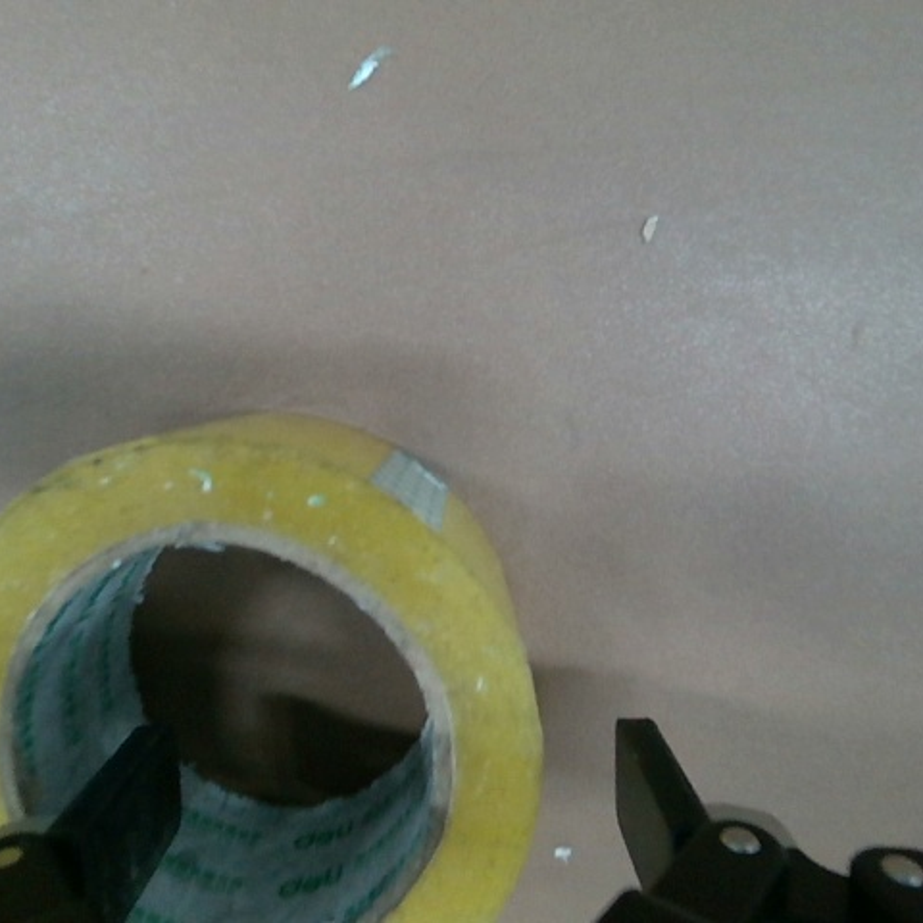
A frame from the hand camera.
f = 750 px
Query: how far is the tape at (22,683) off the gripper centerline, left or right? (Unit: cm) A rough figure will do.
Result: left 6 cm
